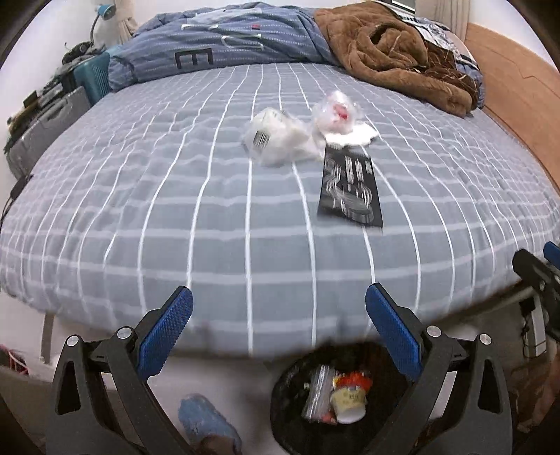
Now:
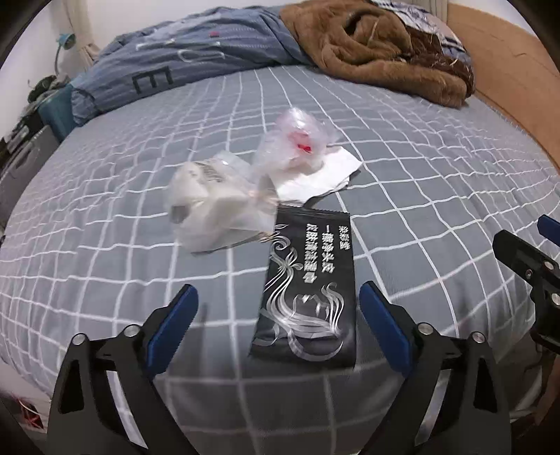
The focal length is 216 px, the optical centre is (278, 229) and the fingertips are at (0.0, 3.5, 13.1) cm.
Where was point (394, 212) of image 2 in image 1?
[399, 163]
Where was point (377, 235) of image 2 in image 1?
[389, 170]
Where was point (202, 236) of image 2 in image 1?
[277, 152]
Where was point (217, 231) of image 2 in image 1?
[289, 149]
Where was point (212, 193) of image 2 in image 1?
[288, 126]
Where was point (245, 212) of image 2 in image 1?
[306, 143]
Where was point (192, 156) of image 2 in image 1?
[253, 114]
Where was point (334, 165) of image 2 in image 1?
[360, 131]
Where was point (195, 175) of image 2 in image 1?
[276, 115]
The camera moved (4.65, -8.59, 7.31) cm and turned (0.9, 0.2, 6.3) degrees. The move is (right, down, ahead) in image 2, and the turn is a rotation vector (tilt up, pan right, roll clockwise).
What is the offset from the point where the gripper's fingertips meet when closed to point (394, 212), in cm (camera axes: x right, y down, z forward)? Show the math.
In image 1: (399, 163)
Lens distortion: too large to triangulate
Estimated depth ≈ 17.1 cm
Right of the camera ≈ 10.3 cm
Down from the camera ≈ -1.5 cm
From the fingertips = (right, down, depth) - fingertips = (10.3, -1.5, 17.1) - (0.0, 3.5, 13.1) = (10.3, -5.0, 4.0) cm
Would closing now pinch that exact spot? no
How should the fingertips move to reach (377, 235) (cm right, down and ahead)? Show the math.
In image 1: (389, 170)
Lens distortion: too large to triangulate
Estimated depth ≈ 15.6 cm
Right of the camera ≈ 7.8 cm
Down from the camera ≈ 0.5 cm
From the fingertips = (right, down, depth) - fingertips = (7.8, 0.5, 15.6) - (0.0, 3.5, 13.1) = (7.8, -3.0, 2.5) cm
Would closing now pinch that exact spot? no
